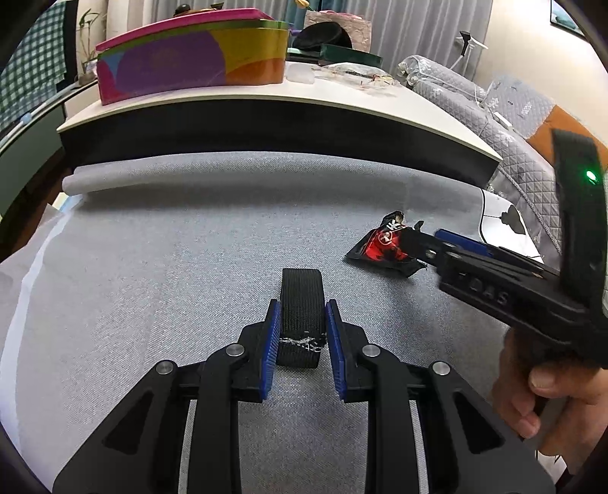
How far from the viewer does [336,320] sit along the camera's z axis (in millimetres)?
102

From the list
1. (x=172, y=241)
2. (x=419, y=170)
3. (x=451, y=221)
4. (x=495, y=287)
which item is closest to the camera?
(x=495, y=287)

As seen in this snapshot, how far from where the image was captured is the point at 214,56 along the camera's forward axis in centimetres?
15.9

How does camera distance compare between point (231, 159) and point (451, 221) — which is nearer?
point (231, 159)

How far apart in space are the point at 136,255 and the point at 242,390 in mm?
164

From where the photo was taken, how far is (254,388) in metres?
0.064

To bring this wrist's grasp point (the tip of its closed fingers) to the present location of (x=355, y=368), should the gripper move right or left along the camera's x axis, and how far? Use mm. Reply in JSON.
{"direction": "right", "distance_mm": 18}

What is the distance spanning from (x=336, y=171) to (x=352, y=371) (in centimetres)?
16.9

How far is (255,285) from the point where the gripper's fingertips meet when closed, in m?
0.051

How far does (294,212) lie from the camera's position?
8.60 inches

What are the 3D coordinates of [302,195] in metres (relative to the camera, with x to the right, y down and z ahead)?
(-0.002, -0.049, 0.216)

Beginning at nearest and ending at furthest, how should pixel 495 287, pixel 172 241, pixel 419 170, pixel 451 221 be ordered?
1. pixel 495 287
2. pixel 172 241
3. pixel 419 170
4. pixel 451 221

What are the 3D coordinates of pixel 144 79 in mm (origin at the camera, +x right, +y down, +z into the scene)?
(-176, -184, 161)

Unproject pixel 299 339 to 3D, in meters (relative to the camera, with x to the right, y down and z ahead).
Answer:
(-0.003, 0.049, 0.118)

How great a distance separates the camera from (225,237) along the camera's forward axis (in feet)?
0.623

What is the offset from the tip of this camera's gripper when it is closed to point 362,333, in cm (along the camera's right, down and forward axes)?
(2.5, 0.2, -3.7)

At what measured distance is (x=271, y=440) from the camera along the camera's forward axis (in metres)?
0.102

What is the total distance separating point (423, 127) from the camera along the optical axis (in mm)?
194

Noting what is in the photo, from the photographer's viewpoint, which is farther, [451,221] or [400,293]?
[451,221]

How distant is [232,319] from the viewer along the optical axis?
14.8 centimetres

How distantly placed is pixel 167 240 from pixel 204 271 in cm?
5.1

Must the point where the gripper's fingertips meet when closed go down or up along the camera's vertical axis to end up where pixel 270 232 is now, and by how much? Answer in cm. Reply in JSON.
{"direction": "up", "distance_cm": 4.8}

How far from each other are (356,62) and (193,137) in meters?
0.400

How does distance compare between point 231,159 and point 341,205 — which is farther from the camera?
point 341,205

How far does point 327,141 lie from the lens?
0.681ft

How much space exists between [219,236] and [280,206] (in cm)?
6.5

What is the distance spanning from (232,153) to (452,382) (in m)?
0.214
